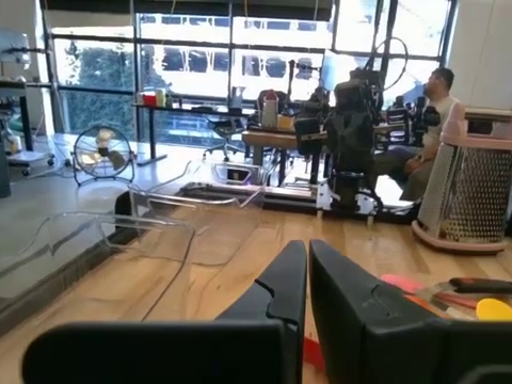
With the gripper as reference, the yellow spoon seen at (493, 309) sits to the right.
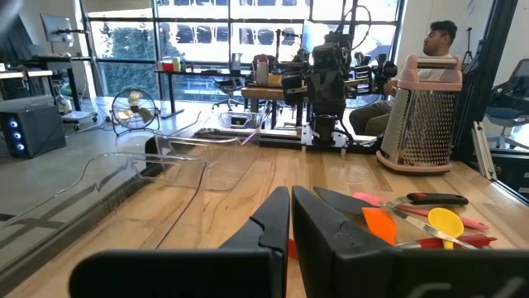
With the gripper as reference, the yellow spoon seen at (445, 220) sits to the right.
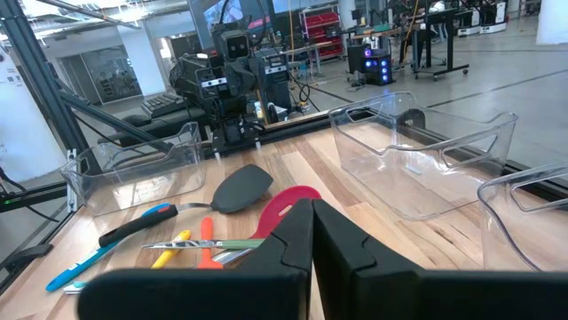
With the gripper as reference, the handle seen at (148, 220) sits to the left.
